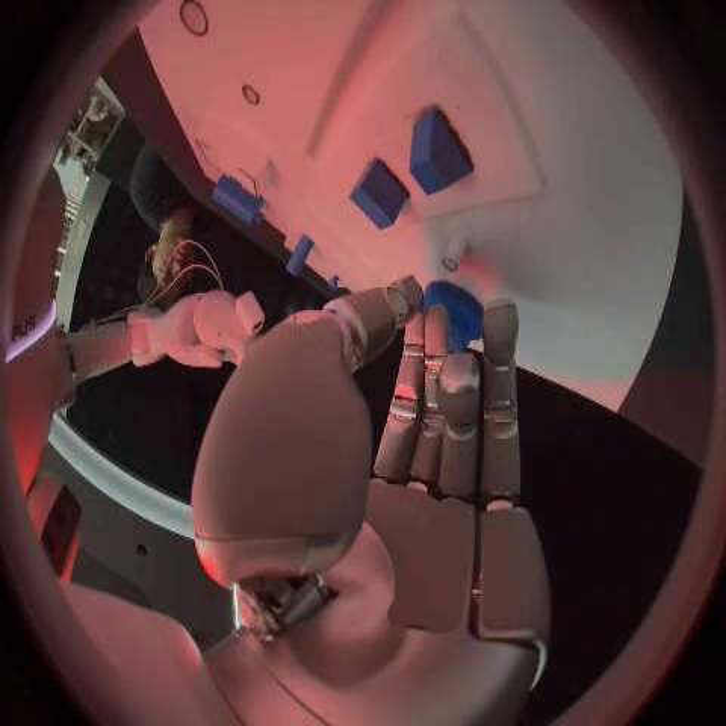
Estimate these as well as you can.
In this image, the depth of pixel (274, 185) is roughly 16cm.
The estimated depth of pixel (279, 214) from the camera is 22cm.
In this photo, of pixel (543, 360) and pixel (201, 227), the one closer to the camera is pixel (543, 360).
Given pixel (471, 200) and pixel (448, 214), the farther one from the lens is pixel (448, 214).
